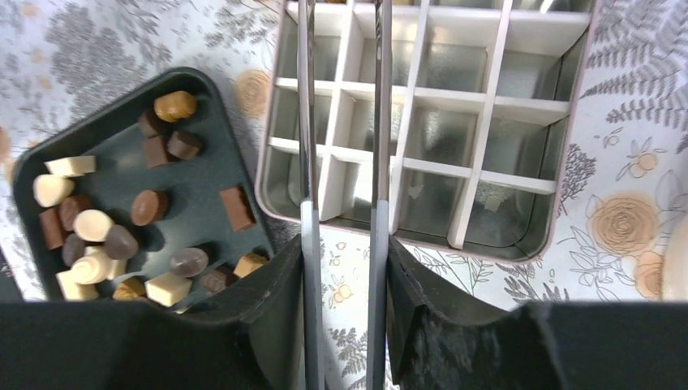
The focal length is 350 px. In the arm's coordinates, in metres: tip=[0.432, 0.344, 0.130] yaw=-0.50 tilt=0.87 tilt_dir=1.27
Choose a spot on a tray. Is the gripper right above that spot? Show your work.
Tray: pixel (106, 136)
Spot straight below the gripper: (385, 218)
Error right in the picture: about -0.262 m
Error up in the picture: about 0.075 m
Picture right, in the arm's axes = (cos(yaw), sin(yaw)) = (cos(-0.50), sin(-0.50)) = (0.878, -0.479)
Picture up, in the arm's axes = (-sin(yaw), cos(yaw)) = (0.479, 0.878)
Move = error right * picture right + error up * picture up = -0.262 * (0.878, -0.479) + 0.075 * (0.479, 0.878) = (-0.194, 0.191) m
Target = tip + move = (0.432, 0.344) + (-0.194, 0.191) = (0.238, 0.535) m
Length of the move = sqrt((-0.194)^2 + 0.191^2) = 0.272 m
Lined up (within 0.02 m)? 0.272 >= 0.02, so no
